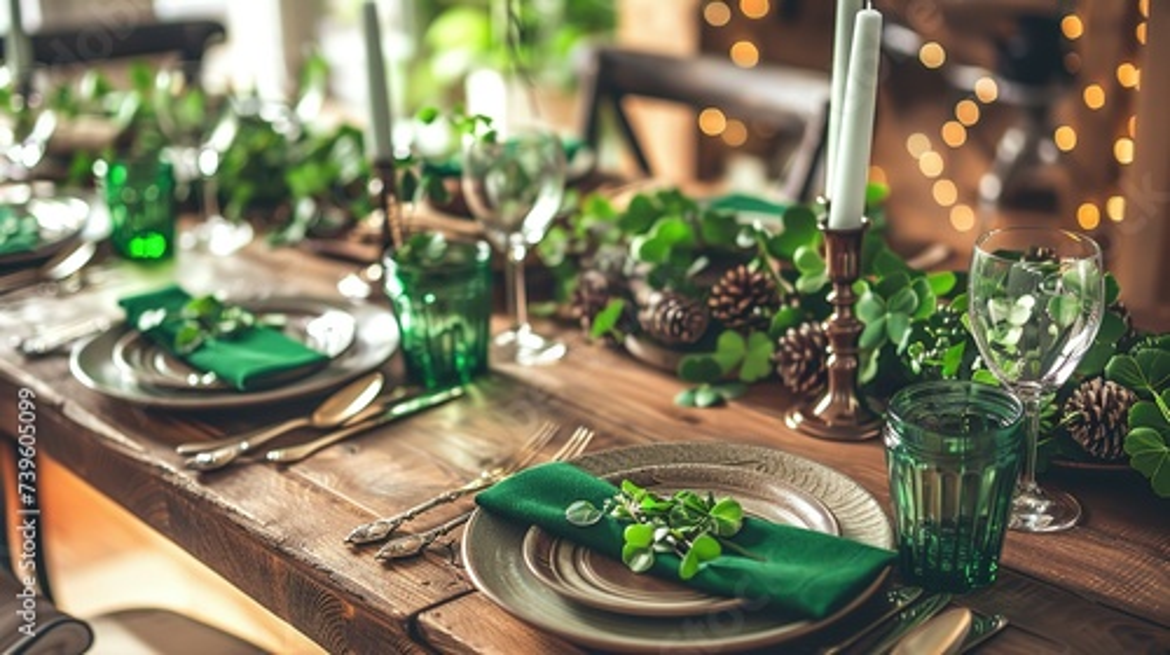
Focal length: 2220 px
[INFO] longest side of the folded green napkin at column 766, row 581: 0.23 meters
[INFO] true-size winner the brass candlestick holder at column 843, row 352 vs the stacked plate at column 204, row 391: the stacked plate
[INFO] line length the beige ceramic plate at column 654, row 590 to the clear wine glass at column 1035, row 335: 0.28 meters
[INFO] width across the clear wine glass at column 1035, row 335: 0.07 meters
